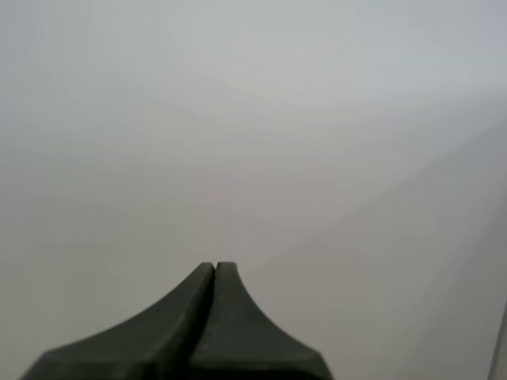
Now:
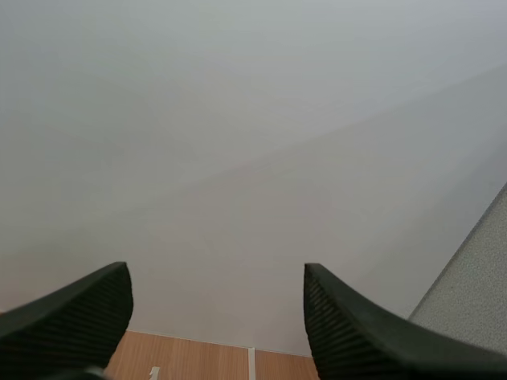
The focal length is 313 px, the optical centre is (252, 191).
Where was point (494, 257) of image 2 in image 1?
out of view
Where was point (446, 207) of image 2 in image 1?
[470, 276]
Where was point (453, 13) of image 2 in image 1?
[410, 112]
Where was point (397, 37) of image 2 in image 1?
[370, 138]
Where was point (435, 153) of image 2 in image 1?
[438, 225]
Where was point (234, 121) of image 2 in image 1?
[246, 231]
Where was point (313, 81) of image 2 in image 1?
[309, 185]
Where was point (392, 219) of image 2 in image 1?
[420, 297]
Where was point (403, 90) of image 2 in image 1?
[390, 177]
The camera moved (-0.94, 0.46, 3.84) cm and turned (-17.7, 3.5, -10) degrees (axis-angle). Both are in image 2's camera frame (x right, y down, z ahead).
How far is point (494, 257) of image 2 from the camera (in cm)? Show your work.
Match in image 1: out of view, so can't triangulate
Depth by eye ~ 43.8 cm
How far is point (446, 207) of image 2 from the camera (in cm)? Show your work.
Match in image 1: (470, 276)
Lens distortion: small
Corrected for the turn = (470, 276) rotated by (17.7, -3.5, 10) degrees = (425, 208)
Parallax in x = 425 - 446 = -21 px
Pixels from centre = 425 - 252 = 173 px
Depth = (focal length * move right - pixels from centre * move ahead) / parallax = (313 * (-0.94) - 173 * 3.84) / (-21) = (-294.22 - 664.32) / (-21) = -958.54 / (-21) = 45.6 cm
